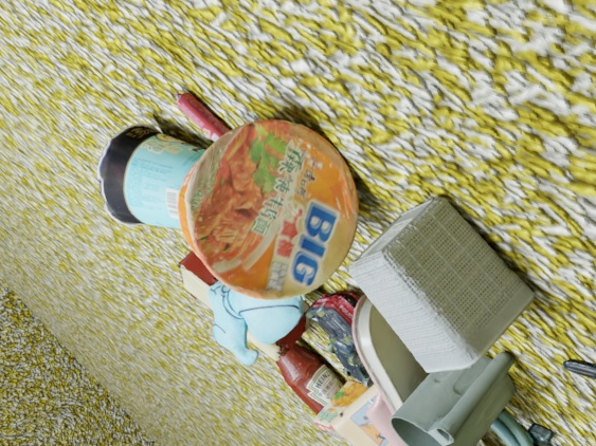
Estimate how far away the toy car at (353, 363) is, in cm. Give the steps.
Edge pixels: (344, 340), (368, 387)
Real span ≈ 6.3 cm
Span in pixels = √((368 − 344)² + (387 − 340)²) = 53 px
Focal length ≈ 970 px
Depth = focal length × real span / span in pixels = 970 × 6.3 / 53 = 115.3 cm
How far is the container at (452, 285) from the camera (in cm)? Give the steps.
Edge pixels: (384, 232), (491, 347)
Real span ≈ 12.8 cm
Span in pixels = √((491 − 384)² + (347 − 232)²) = 157 px
Depth = focal length × real span / span in pixels = 970 × 12.8 / 157 = 79.1 cm
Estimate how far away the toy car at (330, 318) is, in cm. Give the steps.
Edge pixels: (306, 314), (353, 314)
Real span ≈ 5.3 cm
Span in pixels = 353 − 306 = 47 px
Depth = focal length × real span / span in pixels = 970 × 5.3 / 47 = 109.4 cm
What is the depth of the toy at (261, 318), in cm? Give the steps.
Edge pixels: (209, 302), (303, 302)
Real span ≈ 10.9 cm
Span in pixels = 303 − 209 = 94 px
Depth = focal length × real span / span in pixels = 970 × 10.9 / 94 = 112.5 cm
